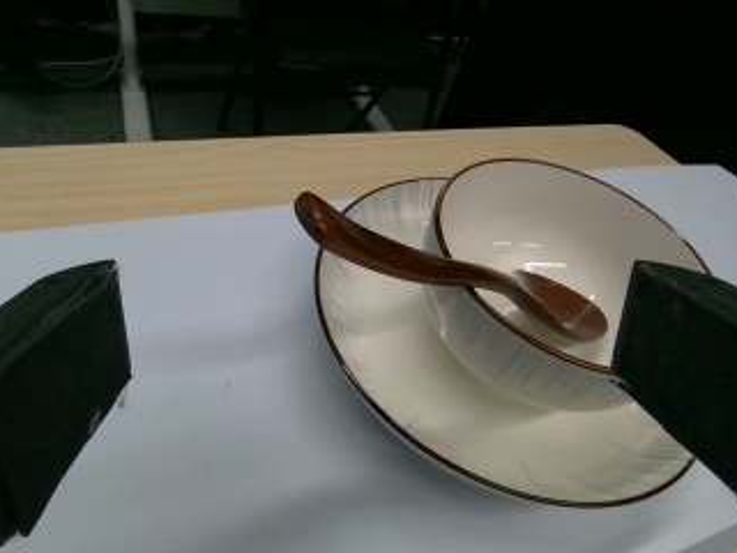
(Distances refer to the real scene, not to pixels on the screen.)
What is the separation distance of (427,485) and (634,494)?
0.07m

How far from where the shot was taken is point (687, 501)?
22.1 cm

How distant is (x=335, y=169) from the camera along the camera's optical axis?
36.6 centimetres

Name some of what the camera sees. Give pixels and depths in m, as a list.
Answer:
- handle (378,245): 0.128 m

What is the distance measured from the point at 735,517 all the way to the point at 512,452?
10.4 centimetres

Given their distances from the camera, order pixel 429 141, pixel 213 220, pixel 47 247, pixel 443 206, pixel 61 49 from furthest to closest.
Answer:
pixel 61 49 > pixel 429 141 > pixel 213 220 > pixel 47 247 > pixel 443 206

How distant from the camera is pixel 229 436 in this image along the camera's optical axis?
18.8 cm

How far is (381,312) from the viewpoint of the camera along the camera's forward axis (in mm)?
238

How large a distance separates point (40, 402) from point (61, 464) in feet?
0.04

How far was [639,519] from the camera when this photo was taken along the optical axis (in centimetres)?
20.9

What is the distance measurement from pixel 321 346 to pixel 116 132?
1405 millimetres

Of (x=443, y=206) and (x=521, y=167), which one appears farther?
(x=521, y=167)

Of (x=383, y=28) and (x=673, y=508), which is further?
(x=383, y=28)

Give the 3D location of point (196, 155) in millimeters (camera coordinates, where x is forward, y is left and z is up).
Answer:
(340, 119, 84)

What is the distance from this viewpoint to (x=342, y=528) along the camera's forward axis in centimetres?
17.7

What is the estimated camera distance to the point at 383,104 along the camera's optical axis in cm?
177.1

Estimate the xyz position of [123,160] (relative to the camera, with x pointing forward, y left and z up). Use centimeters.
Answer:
(31.8, 16.1, 7.7)

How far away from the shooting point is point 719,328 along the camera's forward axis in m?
0.07
